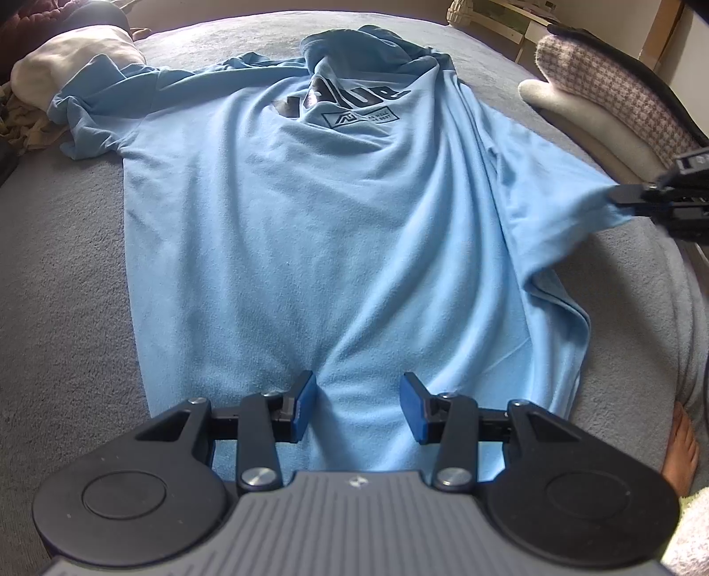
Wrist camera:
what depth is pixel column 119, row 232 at Estimated at 6.8 inches.
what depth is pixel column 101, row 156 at Estimated at 8.3 inches.
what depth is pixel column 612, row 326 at Estimated at 7.9 inches.
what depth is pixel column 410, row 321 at Estimated at 6.8 inches.
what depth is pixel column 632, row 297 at Estimated at 8.8 inches.
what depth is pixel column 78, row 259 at Estimated at 6.1 inches.
